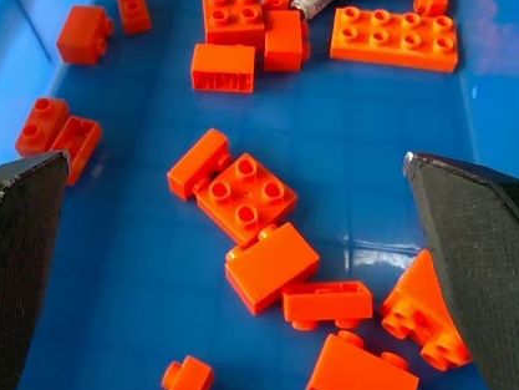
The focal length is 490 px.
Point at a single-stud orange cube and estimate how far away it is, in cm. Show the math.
Pixel: (261, 266)
Edge pixels: (235, 289), (302, 239)
Size in the image = √((302 − 235)² + (289 − 239)²) = 84 px
Actual size ≈ 3.1 cm
Distance = focal length × actual size ÷ size in the image = 490 × 3.1 ÷ 84 = 18.1 cm
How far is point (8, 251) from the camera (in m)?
0.07
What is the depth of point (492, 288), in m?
0.07
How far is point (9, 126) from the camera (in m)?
0.22
